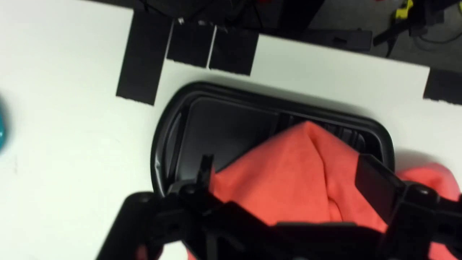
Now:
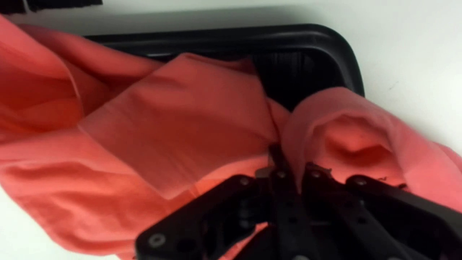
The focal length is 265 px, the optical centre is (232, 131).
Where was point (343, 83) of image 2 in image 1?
[383, 156]
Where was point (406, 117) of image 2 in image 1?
hidden
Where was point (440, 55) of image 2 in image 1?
[445, 159]
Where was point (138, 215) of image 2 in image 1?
hidden
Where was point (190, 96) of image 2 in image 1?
[290, 138]
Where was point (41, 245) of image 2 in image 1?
hidden
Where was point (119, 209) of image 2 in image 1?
hidden
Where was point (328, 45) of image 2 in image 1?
[378, 132]
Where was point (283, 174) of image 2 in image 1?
on the gripper
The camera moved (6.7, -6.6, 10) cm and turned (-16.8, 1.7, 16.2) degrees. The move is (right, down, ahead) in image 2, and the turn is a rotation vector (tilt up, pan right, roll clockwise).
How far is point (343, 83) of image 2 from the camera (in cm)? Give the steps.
In image 1: (383, 156)
Lens distortion: small
With the camera's turn undone = (383, 156) rotated by (16.8, -1.7, -16.2) degrees = (368, 35)
Disparity in y = 35 - 83 = -48 px
Pixels from centre = 35 - 131 = -96 px
Depth = (focal length * move down - pixels from centre * move ahead) / disparity = (265 * (-6.6) - (-96) * 10) / (-48) = (-1749 - (-960)) / (-48) = -789 / (-48) = 16.4 cm
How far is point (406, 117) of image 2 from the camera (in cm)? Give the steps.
In image 1: hidden, so can't triangulate
Depth by eye ≈ 20.5 cm
